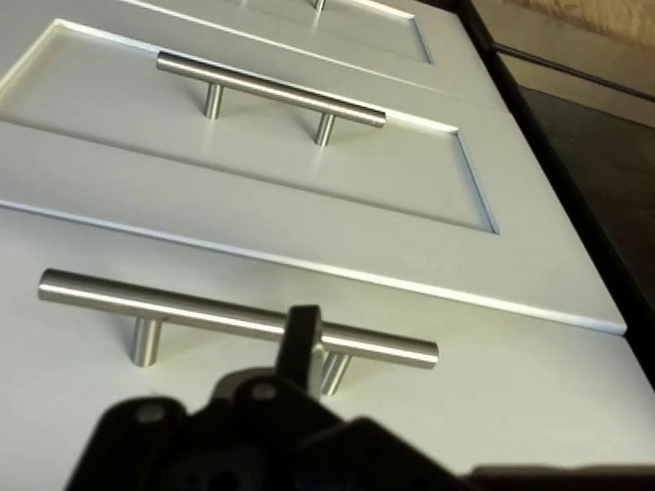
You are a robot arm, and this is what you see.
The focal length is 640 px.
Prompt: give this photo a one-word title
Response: drawers

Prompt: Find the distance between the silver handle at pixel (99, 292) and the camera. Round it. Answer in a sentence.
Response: From the viewpoint of this photo, the silver handle at pixel (99, 292) is 9 inches away.

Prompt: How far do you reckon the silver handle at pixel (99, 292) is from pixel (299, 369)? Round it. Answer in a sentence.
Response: The distance separating the silver handle at pixel (99, 292) and pixel (299, 369) is roughly 5 inches.

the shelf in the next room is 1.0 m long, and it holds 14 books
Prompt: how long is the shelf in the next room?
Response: the shelf in the next room is 1.0 m long.

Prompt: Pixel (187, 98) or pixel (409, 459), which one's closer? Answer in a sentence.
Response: Comparing how far pixel (409, 459) and pixel (187, 98) are from the camera, the nearer is pixel (409, 459).

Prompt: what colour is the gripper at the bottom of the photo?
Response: black or very dark

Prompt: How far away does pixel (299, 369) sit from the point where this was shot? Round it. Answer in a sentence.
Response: The distance between the camera and pixel (299, 369) comes out to 5 inches.

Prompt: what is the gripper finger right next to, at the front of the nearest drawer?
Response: handle

